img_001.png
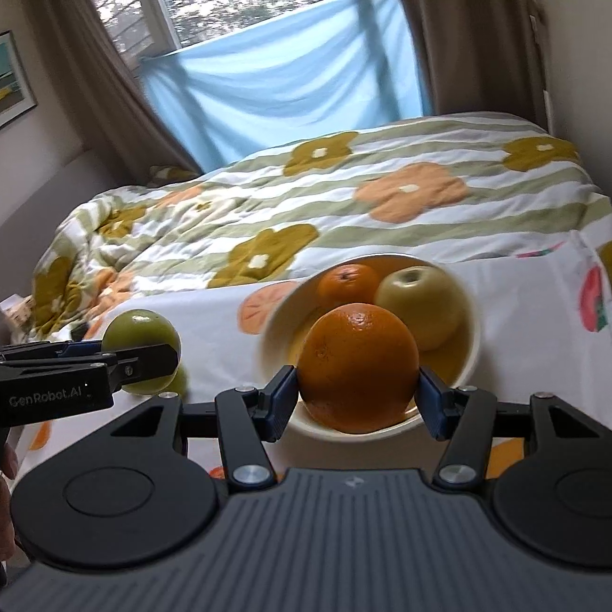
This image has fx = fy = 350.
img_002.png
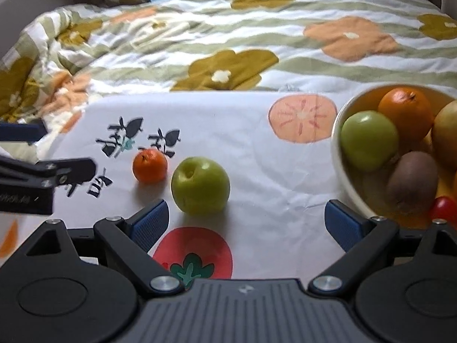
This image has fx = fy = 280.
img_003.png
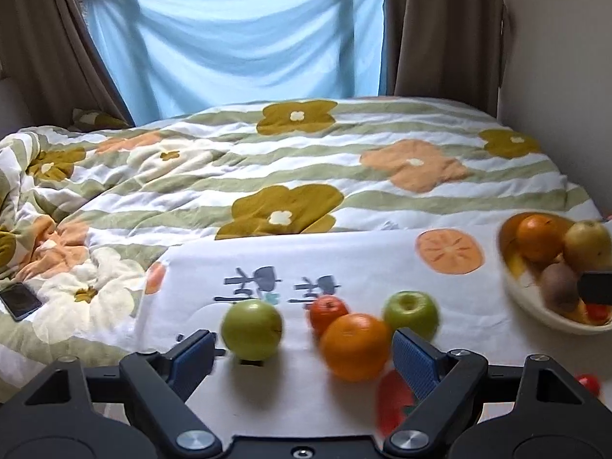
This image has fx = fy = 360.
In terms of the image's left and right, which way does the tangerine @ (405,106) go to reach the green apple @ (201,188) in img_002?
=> Left.
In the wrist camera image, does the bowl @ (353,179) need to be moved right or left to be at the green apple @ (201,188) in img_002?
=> Left.
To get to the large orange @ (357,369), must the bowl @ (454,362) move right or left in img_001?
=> Left.
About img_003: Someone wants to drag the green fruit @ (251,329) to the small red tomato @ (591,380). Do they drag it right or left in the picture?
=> Right.
